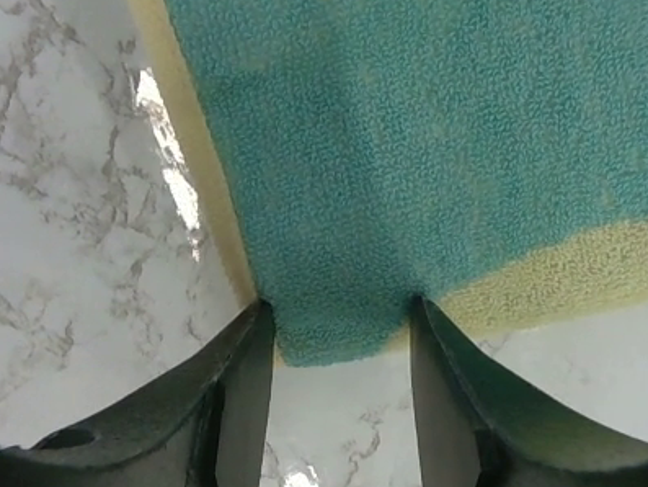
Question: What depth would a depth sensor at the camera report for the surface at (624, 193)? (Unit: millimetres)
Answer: roughly 149 millimetres

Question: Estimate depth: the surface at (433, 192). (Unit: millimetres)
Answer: roughly 147 millimetres

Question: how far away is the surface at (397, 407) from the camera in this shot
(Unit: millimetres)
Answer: roughly 178 millimetres

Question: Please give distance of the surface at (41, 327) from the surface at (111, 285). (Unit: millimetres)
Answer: roughly 22 millimetres

